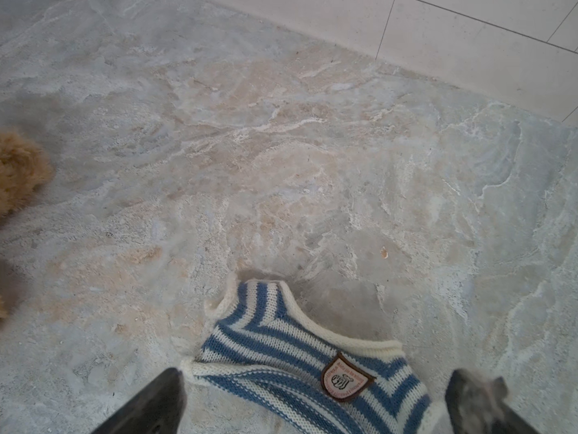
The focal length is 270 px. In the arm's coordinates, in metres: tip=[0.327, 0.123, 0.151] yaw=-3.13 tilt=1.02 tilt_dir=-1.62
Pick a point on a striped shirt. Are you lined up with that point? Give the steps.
Striped shirt: pixel (293, 358)
Where the gripper would land if lowered straight down: (287, 398)
Gap right in the image ≈ 0.003 m
Gap up in the image ≈ 0.025 m
Image right, in the arm's axes = (cos(yaw), sin(yaw)) = (cos(-3.13), sin(-3.13)) = (-1.000, -0.012)
Image up, in the arm's axes = (-sin(yaw), cos(yaw)) = (0.012, -1.000)
Move = gap right × image right + gap up × image up = 0.003 × (-1.000, -0.012) + 0.025 × (0.012, -1.000) = (-0.003, -0.025) m
Target = tip + move = (0.327, 0.123) + (-0.003, -0.025) = (0.324, 0.098) m
Distance to move = √((-0.003)² + (-0.025)²) = 0.025 m
Lined up (within 0.02 m)? 0.025 ≥ 0.02, so no
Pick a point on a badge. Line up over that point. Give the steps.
Badge: pixel (343, 377)
Where the gripper would land if lowered straight down: (287, 398)
Gap right in the image ≈ 0.042 m
Gap up in the image ≈ 0.013 m
Image right, in the arm's axes = (cos(yaw), sin(yaw)) = (cos(-3.13), sin(-3.13)) = (-1.000, -0.012)
Image up, in the arm's axes = (-sin(yaw), cos(yaw)) = (0.012, -1.000)
Move = gap right × image right + gap up × image up = 0.042 × (-1.000, -0.012) + 0.013 × (0.012, -1.000) = (-0.042, -0.014) m
Target = tip + move = (0.327, 0.123) + (-0.042, -0.014) = (0.285, 0.109) m
Distance to move = √((-0.042)² + (-0.014)²) = 0.044 m
Lined up before moving (within 0.02 m)? 0.044 ≥ 0.02, so no
